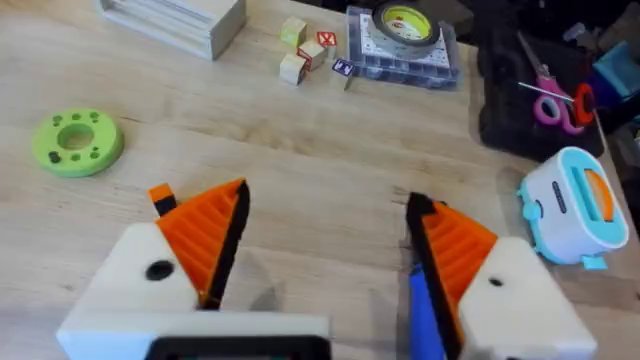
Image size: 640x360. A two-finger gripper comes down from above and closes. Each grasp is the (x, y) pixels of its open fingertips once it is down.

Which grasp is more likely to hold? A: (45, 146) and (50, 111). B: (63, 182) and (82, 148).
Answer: B

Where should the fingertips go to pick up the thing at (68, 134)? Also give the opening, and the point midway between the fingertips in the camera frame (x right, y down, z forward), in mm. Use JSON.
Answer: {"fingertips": [[83, 145], [99, 182]], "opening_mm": 57, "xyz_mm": [-272, -13, 426]}

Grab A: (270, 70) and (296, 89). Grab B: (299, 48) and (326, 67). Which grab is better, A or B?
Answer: B

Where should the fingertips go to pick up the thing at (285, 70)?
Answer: [[292, 51], [325, 71]]

